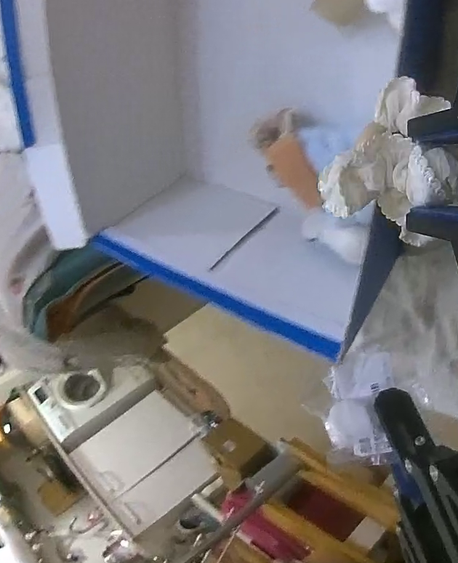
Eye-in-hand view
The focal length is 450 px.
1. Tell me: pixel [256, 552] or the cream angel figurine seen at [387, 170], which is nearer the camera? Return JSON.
{"estimate": "cream angel figurine seen at [387, 170]"}
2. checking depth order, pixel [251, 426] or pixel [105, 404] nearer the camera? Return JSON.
{"estimate": "pixel [251, 426]"}
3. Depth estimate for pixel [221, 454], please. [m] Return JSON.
{"estimate_m": 2.19}
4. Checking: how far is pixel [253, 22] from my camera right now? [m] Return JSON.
{"estimate_m": 0.28}
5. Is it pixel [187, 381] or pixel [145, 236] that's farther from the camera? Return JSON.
{"estimate": "pixel [187, 381]"}
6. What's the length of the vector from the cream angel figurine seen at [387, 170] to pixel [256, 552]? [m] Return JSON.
{"estimate_m": 2.09}
